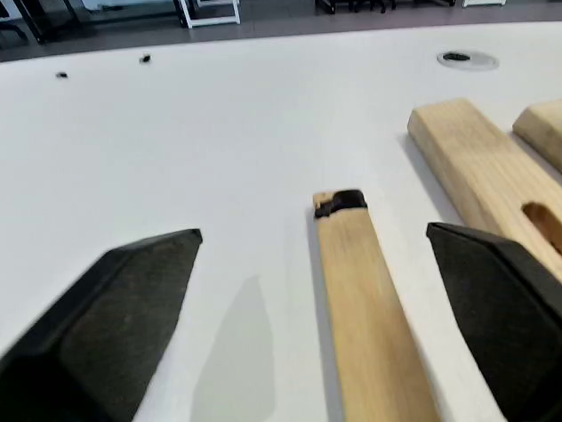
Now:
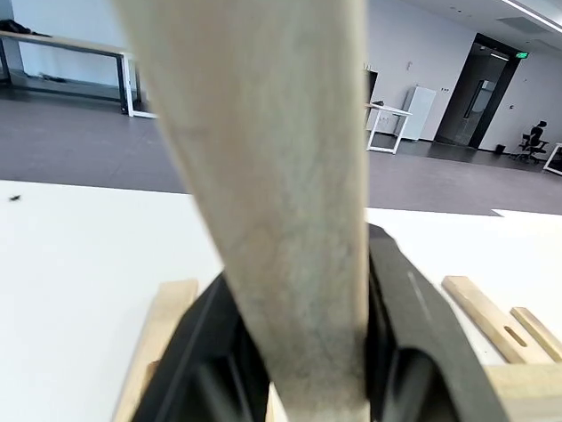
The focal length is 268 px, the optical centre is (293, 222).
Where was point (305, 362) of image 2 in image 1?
moved
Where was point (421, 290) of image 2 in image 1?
moved
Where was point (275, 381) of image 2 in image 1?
moved
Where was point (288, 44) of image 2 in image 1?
out of view
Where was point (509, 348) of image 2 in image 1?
out of view
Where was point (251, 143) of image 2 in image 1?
out of view
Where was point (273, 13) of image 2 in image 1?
out of view
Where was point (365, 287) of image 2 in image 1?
moved
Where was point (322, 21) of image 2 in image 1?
out of view
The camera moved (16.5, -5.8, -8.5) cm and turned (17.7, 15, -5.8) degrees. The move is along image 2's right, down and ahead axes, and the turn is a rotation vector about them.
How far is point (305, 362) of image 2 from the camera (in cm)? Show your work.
Match in image 1: it moved, so can't triangulate
Estimated depth ≈ 6.1 cm
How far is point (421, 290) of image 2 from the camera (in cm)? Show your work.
Match in image 1: it moved, so can't triangulate
Estimated depth ≈ 5.8 cm
